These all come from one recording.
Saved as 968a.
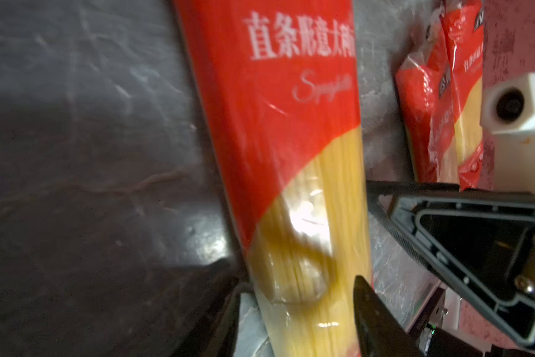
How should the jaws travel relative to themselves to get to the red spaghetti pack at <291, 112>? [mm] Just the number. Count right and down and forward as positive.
[-1, -72, 10]
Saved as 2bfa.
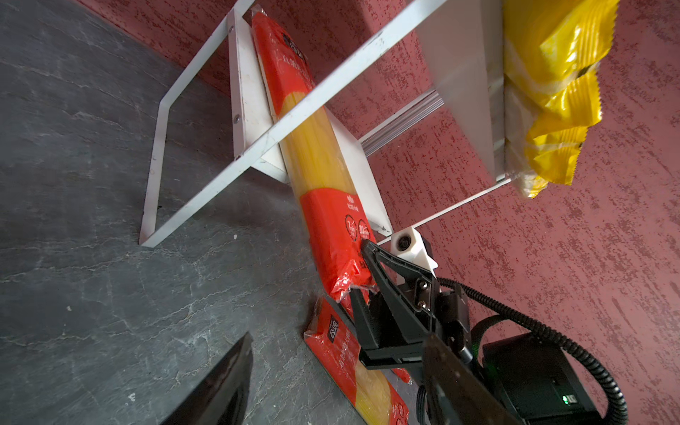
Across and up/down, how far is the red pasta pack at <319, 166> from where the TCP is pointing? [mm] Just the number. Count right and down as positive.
[-13, -29]
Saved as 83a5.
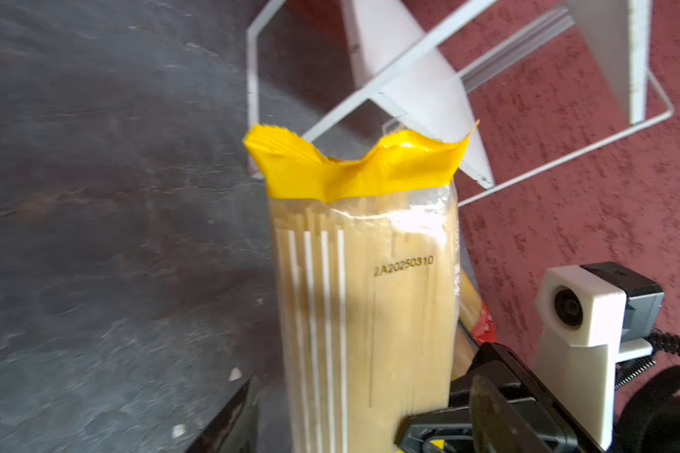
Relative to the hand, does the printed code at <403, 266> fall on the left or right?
right
